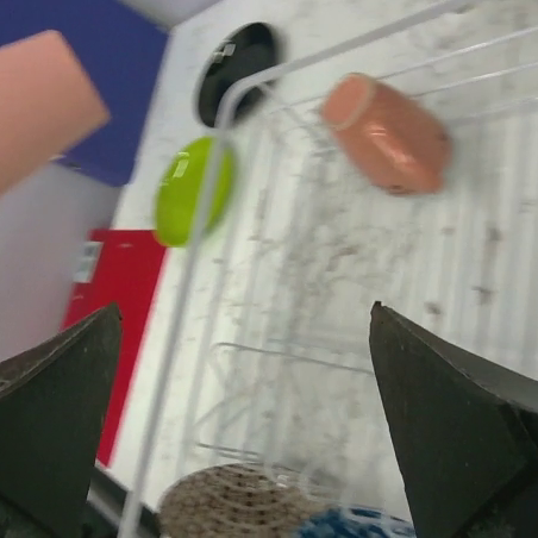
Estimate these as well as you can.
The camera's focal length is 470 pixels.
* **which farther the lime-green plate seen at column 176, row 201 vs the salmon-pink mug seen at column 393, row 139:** lime-green plate
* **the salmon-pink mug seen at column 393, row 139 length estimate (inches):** 3.8
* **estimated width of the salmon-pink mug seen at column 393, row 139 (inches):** 2.3
